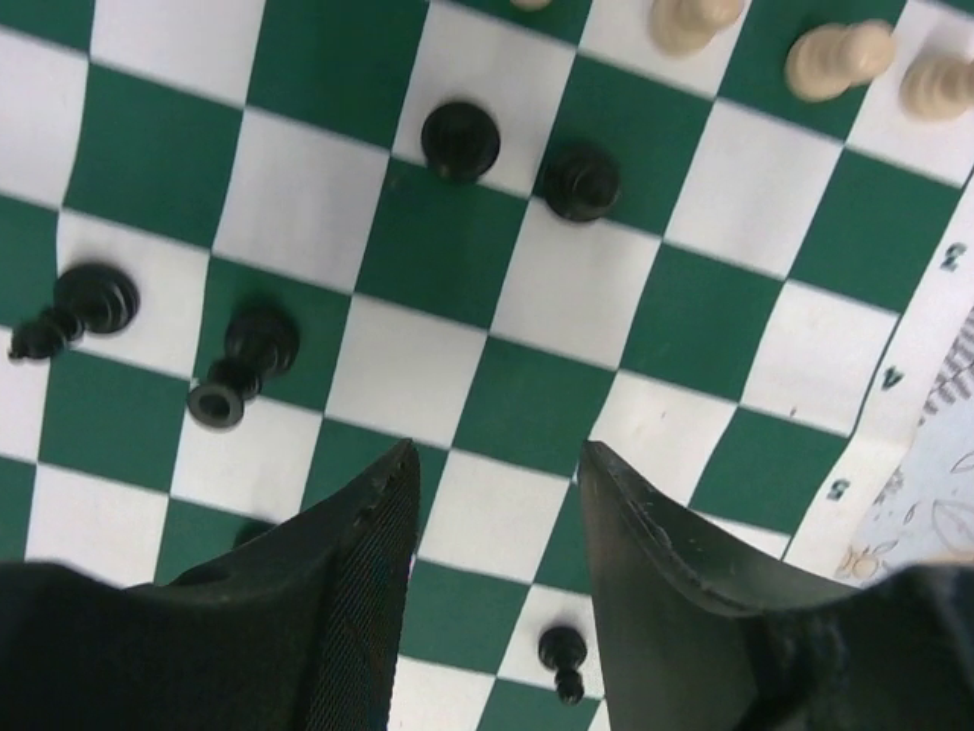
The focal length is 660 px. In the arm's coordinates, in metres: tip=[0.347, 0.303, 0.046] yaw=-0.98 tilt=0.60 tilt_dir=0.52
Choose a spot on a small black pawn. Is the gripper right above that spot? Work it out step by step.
Small black pawn: at (96, 293)
Spot straight below the gripper: (495, 401)
Gap right in the image: about -0.099 m
Gap up in the image: about 0.034 m
Image right, in the arm's axes = (cos(yaw), sin(yaw)) = (cos(-0.98), sin(-0.98)) = (0.557, -0.830)
Image up, in the arm's axes = (-sin(yaw), cos(yaw)) = (0.830, 0.557)
Move = gap right * image right + gap up * image up = -0.099 * (0.557, -0.830) + 0.034 * (0.830, 0.557) = (-0.027, 0.101) m
Target = tip + move = (0.347, 0.303) + (-0.027, 0.101) = (0.320, 0.404) m
Distance to move = sqrt((-0.027)^2 + 0.101^2) = 0.105 m
Lined up (within 0.02 m)? 0.105 >= 0.02, so no
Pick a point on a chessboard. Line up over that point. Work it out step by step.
Chessboard: at (163, 137)
Spot straight below the gripper: (495, 401)
Gap right in the image: about -0.081 m
Gap up in the image: about 0.071 m
Image right, in the arm's axes = (cos(yaw), sin(yaw)) = (cos(-0.98), sin(-0.98)) = (0.557, -0.830)
Image up, in the arm's axes = (-sin(yaw), cos(yaw)) = (0.830, 0.557)
Move = gap right * image right + gap up * image up = -0.081 * (0.557, -0.830) + 0.071 * (0.830, 0.557) = (0.014, 0.107) m
Target = tip + move = (0.347, 0.303) + (0.014, 0.107) = (0.361, 0.410) m
Distance to move = sqrt(0.014^2 + 0.107^2) = 0.108 m
Lined up already (within 0.02 m)? 0.108 >= 0.02, so no
